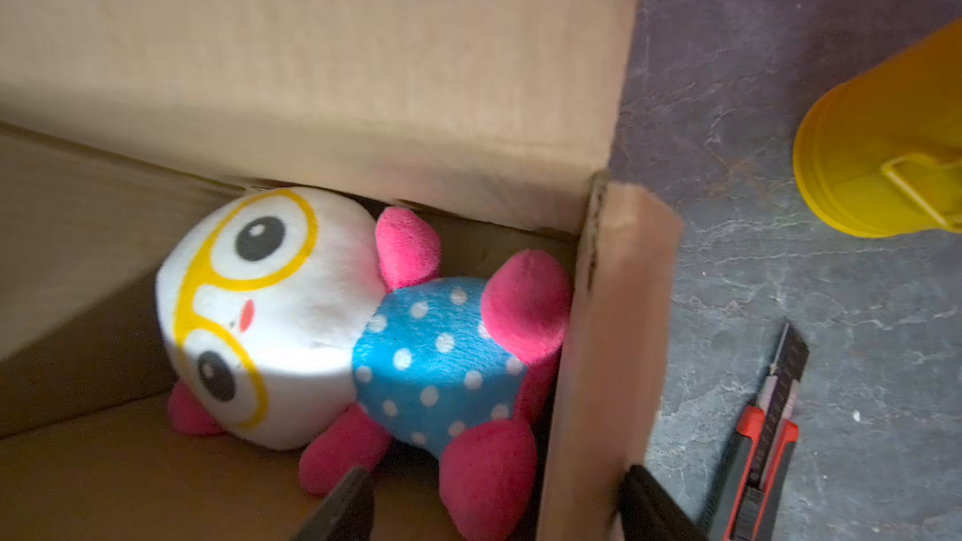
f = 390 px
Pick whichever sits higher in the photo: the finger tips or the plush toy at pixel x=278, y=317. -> In the photo, the plush toy at pixel x=278, y=317 appears higher than the finger tips.
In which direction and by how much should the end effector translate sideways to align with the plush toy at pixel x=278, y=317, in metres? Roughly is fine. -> Estimate: 0.09 m to the left.
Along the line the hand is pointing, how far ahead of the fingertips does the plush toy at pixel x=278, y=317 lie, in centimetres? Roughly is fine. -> 8 cm more.
